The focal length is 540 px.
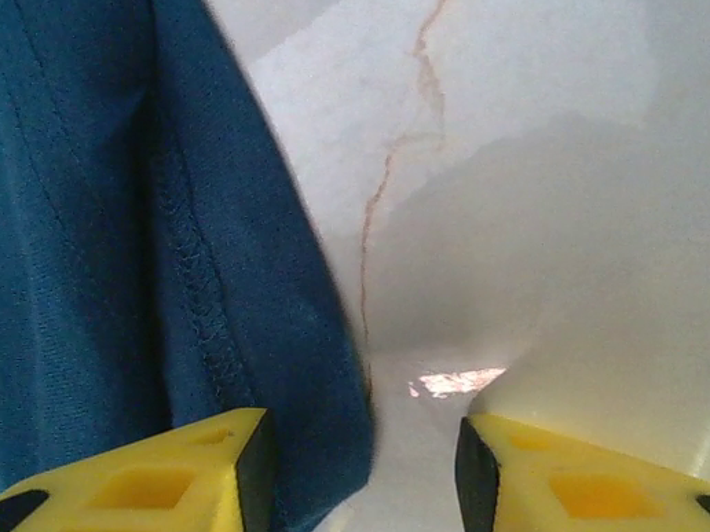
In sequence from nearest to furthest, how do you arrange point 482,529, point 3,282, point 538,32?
point 538,32, point 482,529, point 3,282

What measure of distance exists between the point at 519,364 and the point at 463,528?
0.133 ft

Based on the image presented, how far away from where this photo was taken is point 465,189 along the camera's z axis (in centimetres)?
7.3

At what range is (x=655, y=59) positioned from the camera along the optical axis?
0.181 feet

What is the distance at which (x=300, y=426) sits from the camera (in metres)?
0.098

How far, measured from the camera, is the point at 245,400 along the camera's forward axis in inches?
3.86

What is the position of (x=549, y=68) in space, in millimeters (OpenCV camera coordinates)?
(22, -23, 61)

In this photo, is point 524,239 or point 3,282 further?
point 3,282

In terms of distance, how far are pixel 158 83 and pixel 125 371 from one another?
5.2cm

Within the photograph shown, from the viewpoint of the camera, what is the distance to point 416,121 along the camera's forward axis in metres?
0.072

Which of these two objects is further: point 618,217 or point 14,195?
point 14,195

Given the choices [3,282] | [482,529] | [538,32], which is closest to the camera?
[538,32]

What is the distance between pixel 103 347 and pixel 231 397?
0.025 metres

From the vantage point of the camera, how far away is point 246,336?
9.5 centimetres

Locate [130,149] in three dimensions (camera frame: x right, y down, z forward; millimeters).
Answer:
(-39, -20, 92)

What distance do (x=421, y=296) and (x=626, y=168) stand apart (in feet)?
0.114

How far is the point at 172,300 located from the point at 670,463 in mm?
82

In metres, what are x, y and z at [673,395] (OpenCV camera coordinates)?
(0.041, 0.017, 0.070)

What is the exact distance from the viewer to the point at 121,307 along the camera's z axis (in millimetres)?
97

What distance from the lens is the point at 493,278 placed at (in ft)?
0.250

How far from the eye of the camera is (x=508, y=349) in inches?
3.15

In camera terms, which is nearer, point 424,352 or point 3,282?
point 424,352
